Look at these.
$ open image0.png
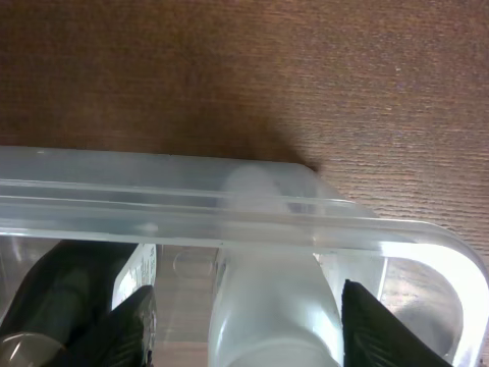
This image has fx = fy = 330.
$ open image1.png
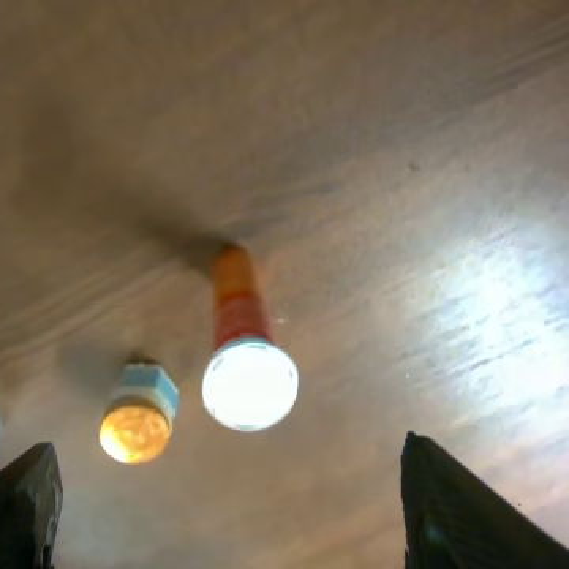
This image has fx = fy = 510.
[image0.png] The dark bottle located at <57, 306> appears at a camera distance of 9.8 cm.
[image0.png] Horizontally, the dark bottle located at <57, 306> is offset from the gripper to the left.
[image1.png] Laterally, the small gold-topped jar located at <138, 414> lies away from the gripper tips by 4.2 cm to the left.
